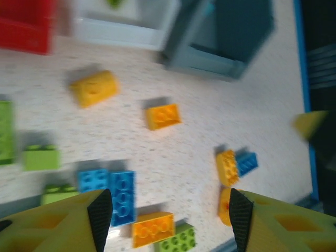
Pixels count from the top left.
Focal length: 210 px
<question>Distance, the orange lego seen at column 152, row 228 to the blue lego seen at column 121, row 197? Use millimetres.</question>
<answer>~67 mm.</answer>
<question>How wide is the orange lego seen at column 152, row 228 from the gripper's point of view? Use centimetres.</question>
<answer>~3.7 cm.</answer>
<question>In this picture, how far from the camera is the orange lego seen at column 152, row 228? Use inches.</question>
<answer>~10.8 in.</answer>
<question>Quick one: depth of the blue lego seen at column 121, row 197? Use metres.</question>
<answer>~0.253 m.</answer>
